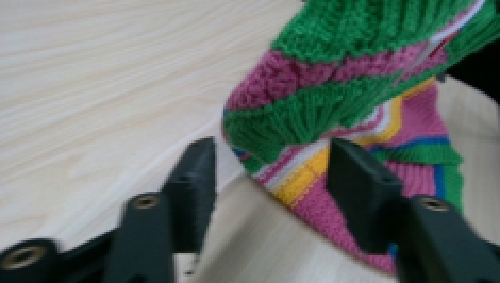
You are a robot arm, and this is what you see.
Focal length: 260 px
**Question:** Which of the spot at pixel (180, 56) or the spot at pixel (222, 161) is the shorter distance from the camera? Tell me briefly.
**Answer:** The spot at pixel (222, 161) is nearer the lens.

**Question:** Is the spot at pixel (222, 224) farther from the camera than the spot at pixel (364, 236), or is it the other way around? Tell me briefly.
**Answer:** The spot at pixel (222, 224), it's more distant.

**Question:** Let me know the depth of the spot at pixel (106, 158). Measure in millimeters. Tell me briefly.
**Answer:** It's roughly 151 millimetres from the lens.

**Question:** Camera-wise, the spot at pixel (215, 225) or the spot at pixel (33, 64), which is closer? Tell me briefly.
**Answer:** Should be the spot at pixel (215, 225).

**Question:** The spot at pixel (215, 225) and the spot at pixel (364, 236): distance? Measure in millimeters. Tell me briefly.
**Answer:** ~85 millimetres

